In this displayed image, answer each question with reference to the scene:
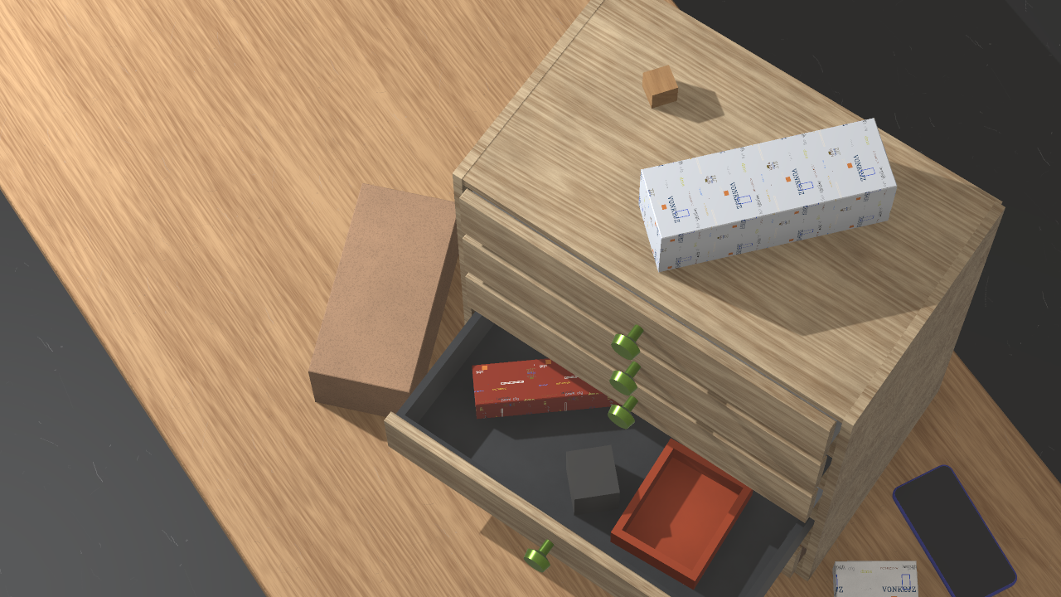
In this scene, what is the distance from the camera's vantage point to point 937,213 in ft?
7.575

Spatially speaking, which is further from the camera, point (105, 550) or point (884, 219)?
point (105, 550)

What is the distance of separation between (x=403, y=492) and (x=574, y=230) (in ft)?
1.589

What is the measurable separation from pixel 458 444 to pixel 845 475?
16.48 inches

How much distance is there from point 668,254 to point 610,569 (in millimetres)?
364

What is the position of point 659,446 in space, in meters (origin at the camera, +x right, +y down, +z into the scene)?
(0.130, 0.150, 2.585)

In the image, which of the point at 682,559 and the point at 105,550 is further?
the point at 105,550

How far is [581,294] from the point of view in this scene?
7.678 ft

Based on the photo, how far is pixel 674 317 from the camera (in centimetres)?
228.0

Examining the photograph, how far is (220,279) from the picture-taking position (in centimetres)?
277.4

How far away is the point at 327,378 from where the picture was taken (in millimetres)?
2642

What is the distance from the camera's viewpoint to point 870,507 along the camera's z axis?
2661 mm

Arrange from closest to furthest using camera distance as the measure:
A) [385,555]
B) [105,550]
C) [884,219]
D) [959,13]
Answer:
[884,219] → [385,555] → [105,550] → [959,13]

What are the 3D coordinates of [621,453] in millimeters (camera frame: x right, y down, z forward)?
(92, 156, 2582)

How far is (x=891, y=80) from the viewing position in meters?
3.851

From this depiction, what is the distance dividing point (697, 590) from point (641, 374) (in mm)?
252

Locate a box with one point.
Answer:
[385,301]

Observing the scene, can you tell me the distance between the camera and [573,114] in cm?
235.4
